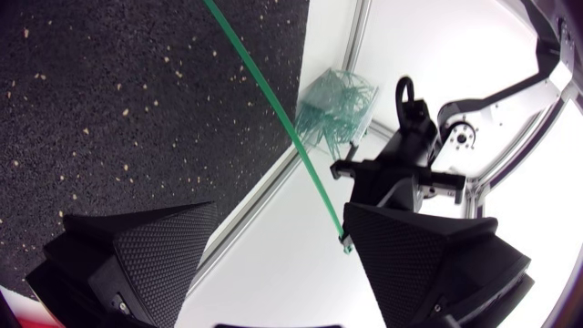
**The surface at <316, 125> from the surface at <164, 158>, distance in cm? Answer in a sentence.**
The actual distance between the surface at <316, 125> and the surface at <164, 158> is close to 36.3 cm.

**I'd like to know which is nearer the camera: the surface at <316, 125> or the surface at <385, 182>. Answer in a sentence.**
The nearer to the camera, of the surface at <316, 125> and the surface at <385, 182>, is the surface at <385, 182>.

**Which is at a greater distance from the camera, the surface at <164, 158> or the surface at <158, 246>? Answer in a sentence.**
Between the surface at <164, 158> and the surface at <158, 246>, the object deeper in the scene is the surface at <164, 158>.

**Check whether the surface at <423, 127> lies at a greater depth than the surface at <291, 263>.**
No.

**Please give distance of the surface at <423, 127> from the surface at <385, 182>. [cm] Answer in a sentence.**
The surface at <423, 127> and the surface at <385, 182> are 11.0 cm apart.

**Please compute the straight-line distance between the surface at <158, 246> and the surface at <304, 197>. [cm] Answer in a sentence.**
The surface at <158, 246> and the surface at <304, 197> sit about 58.8 cm from each other.

